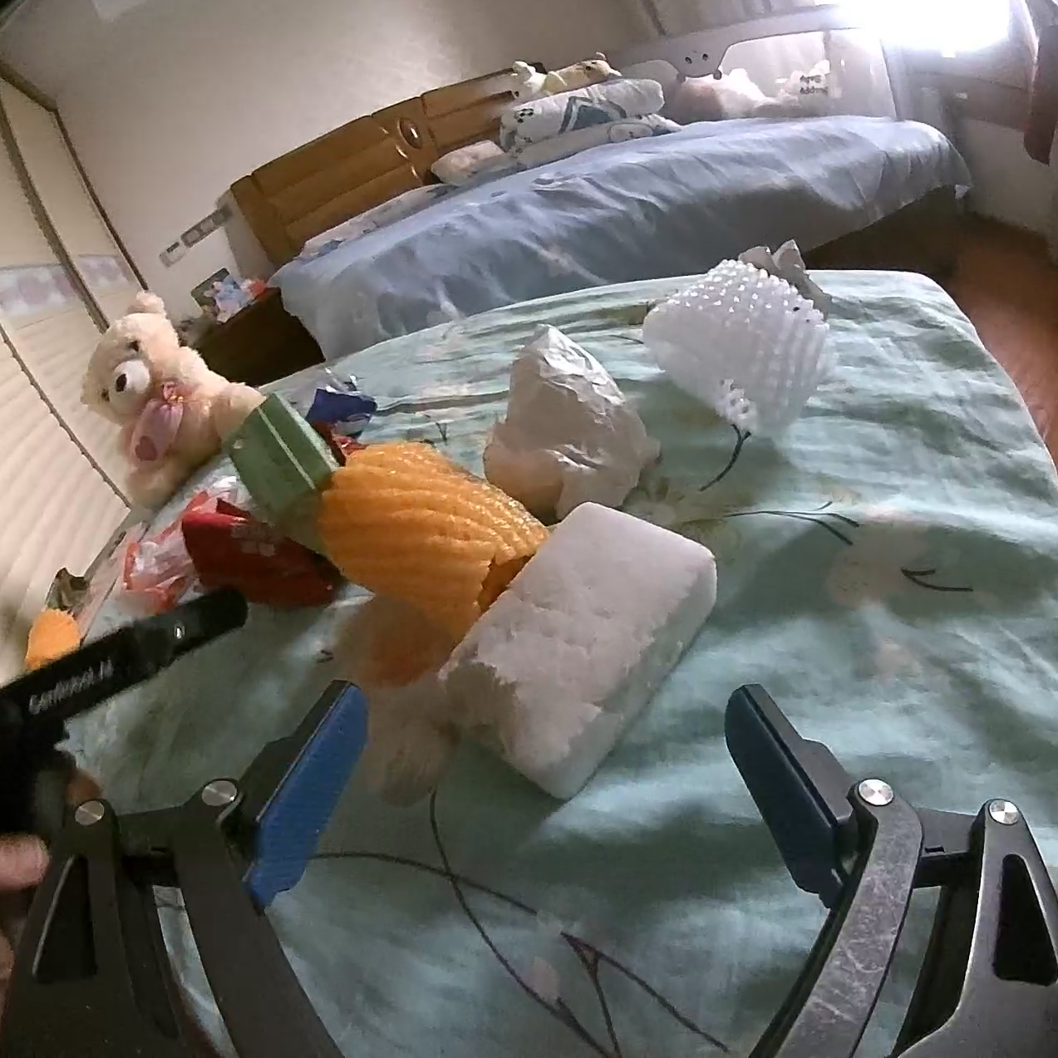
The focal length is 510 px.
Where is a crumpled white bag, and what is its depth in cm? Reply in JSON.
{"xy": [574, 427], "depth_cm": 17.5}
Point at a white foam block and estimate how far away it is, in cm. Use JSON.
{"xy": [591, 643], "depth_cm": 12.9}
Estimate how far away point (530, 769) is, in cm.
12.1
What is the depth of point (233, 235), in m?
1.751
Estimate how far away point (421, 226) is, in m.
0.564
